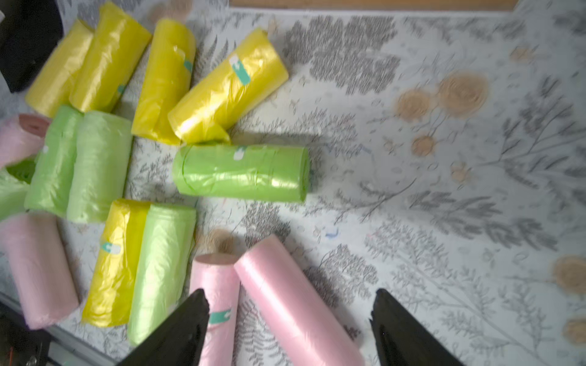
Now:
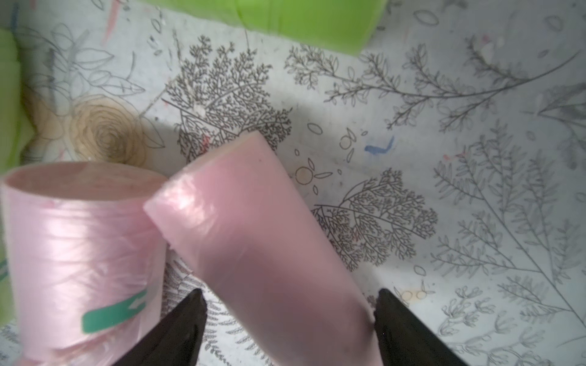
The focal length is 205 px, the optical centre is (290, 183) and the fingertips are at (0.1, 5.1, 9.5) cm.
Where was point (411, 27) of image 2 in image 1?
[332, 183]
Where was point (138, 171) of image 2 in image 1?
[229, 255]
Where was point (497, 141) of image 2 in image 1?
[393, 224]
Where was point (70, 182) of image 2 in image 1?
[209, 259]
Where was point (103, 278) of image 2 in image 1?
[218, 298]
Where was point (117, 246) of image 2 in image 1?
[223, 284]
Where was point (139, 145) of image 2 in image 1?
[230, 244]
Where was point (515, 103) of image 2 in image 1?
[394, 205]
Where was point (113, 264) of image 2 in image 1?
[221, 292]
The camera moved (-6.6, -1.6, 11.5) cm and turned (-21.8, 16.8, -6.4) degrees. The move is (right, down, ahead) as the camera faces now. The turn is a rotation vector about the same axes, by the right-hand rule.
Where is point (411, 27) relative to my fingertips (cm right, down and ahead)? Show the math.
Match in image 1: (332, 183)
Lens distortion: small
Corrected for the turn = (332, 183) rotated by (21.8, -16.8, 6.4) degrees = (276, 103)
Parallax in x = 276 - 411 = -135 px
Pixels from centre = 276 - 290 = -14 px
Depth = (focal length · move right - pixels from centre · move ahead) / parallax = (205 · (-6.6) - (-14) · 11.5) / (-135) = (-1353 - (-161)) / (-135) = -1192 / (-135) = 8.8 cm
Right of the camera ≈ 5.2 cm
Down from the camera ≈ -6.2 cm
Offset = (right, down, depth) - fingertips = (5.2, -6.2, 8.8) - (0.1, 5.1, 9.5) = (5.1, -11.3, -0.7) cm
If I closed now, would that point be between the fingertips? no
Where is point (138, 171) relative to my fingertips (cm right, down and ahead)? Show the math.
Match in image 1: (229, 255)
Lens distortion: small
Corrected for the turn = (229, 255) rotated by (21.8, -16.8, 6.4) degrees = (156, 167)
Parallax in x = 156 - 138 = 18 px
Pixels from centre = 156 - 290 = -134 px
Depth = (focal length · move right - pixels from centre · move ahead) / parallax = (205 · (-6.6) - (-134) · 11.5) / 18 = (-1353 - (-1541)) / 18 = 188 / 18 = 10.4 cm
Right of the camera = (x - centre x) · depth / focal length = (138 - 290) · 10.4 / 205 = -7.7 cm
Down from the camera = (y - centre y) · depth / focal length = (171 - 183) · 10.4 / 205 = -0.6 cm
Offset = (right, down, depth) - fingertips = (-7.7, -0.6, 10.4) - (0.1, 5.1, 9.5) = (-7.8, -5.7, 0.9) cm
If I closed now, would that point be between the fingertips? no
